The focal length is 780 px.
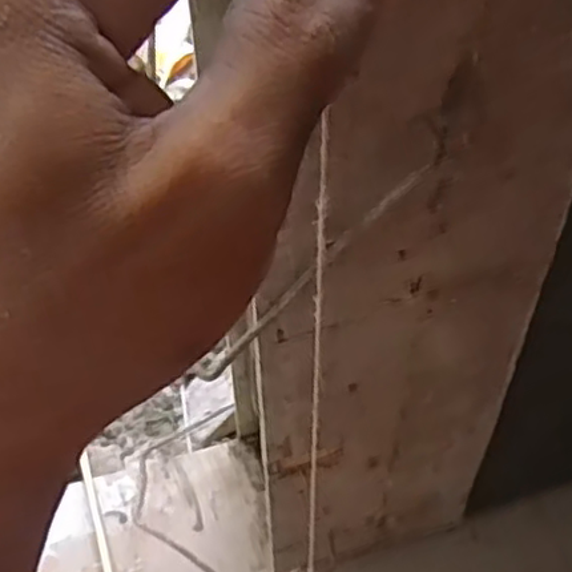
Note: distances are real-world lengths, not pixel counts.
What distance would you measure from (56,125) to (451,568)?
647mm

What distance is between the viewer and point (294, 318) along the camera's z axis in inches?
16.16

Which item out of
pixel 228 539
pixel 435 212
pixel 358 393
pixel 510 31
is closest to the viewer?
pixel 510 31

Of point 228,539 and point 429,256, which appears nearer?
point 429,256

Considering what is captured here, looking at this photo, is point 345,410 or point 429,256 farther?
point 345,410

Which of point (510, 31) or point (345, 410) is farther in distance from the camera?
point (345, 410)

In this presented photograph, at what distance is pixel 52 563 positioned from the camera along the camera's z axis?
70.2 cm

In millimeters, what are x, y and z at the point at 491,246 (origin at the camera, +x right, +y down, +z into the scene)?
(107, -21, 393)

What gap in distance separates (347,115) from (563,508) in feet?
1.768

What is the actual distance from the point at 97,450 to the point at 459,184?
23.03 inches

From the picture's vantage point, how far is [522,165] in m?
0.358

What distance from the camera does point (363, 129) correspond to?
0.317 meters

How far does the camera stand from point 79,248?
0.133 metres

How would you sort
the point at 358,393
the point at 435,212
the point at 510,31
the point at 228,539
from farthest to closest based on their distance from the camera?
the point at 228,539 → the point at 358,393 → the point at 435,212 → the point at 510,31

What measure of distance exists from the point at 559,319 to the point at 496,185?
1.303 ft

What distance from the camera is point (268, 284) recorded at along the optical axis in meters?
0.382

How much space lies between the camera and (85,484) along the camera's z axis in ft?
2.444

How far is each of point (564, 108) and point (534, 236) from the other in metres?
0.079

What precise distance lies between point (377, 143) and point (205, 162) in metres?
0.203

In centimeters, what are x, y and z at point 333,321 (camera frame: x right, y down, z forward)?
(2.6, 1.8, 41.7)

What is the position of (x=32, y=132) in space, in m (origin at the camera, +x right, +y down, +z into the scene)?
(-0.040, -0.025, 0.130)

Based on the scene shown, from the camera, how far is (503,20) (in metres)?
0.292

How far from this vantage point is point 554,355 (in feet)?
2.365
